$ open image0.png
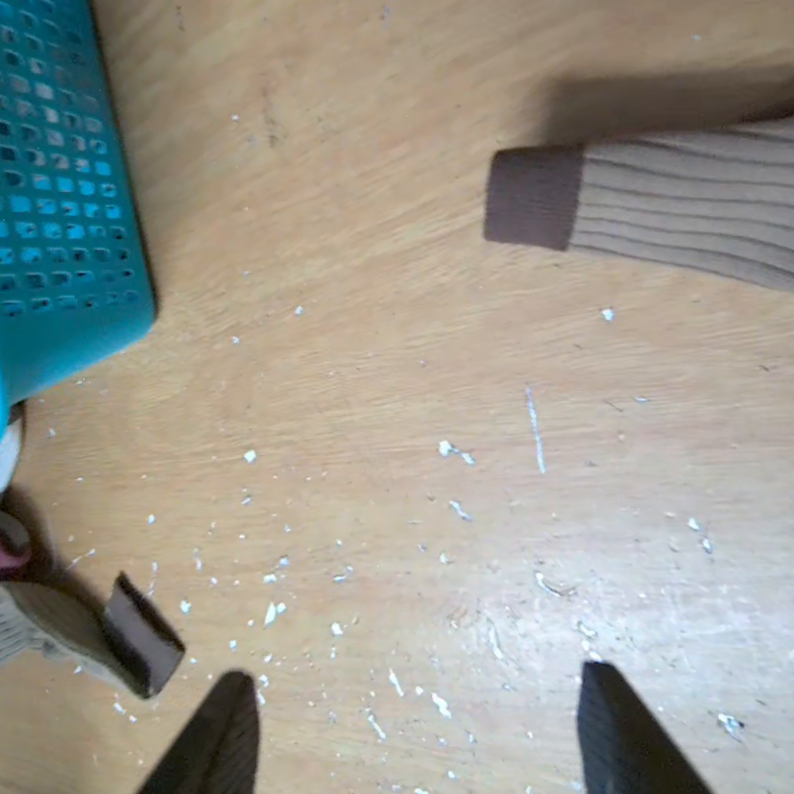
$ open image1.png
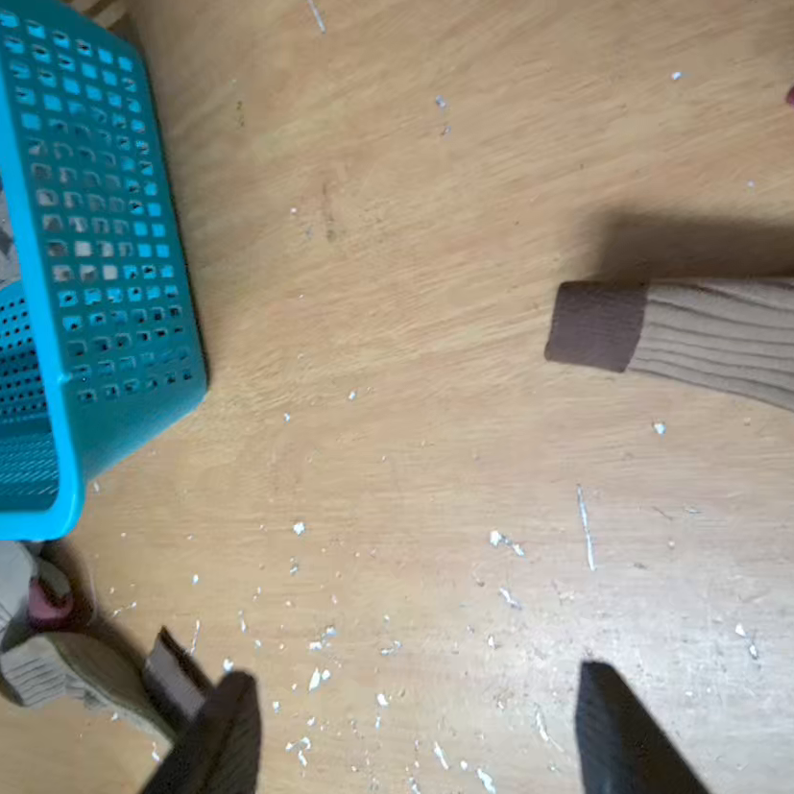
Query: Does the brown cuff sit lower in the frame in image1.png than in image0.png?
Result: yes
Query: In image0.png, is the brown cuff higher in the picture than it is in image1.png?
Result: yes
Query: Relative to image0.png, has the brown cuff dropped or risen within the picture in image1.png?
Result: dropped
